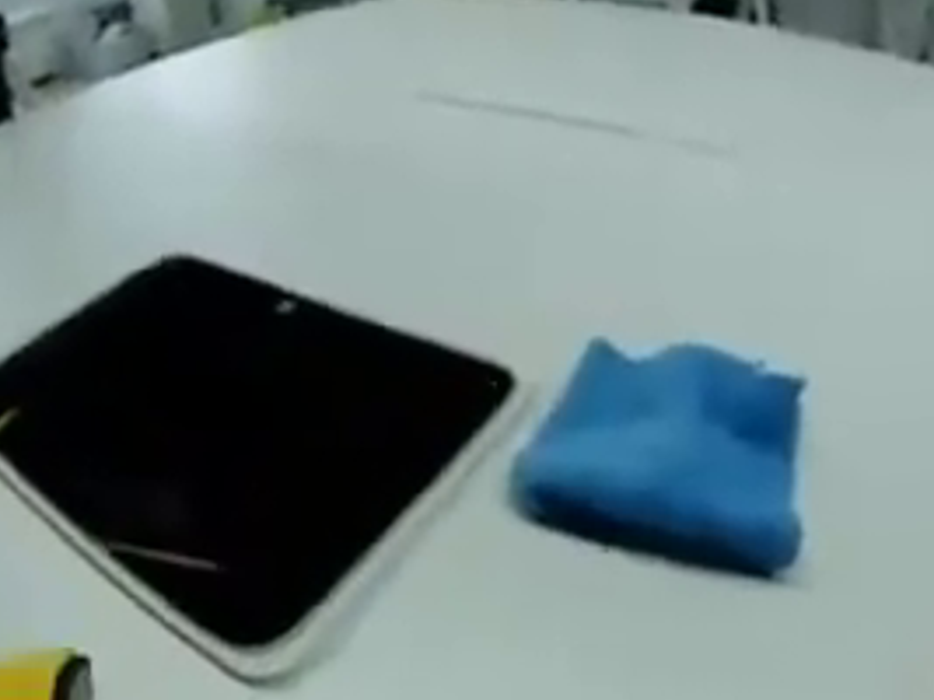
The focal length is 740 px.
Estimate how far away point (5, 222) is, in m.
0.46
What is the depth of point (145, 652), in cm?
19.3
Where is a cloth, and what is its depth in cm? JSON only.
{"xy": [666, 453], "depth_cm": 23.7}
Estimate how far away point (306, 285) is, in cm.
36.8
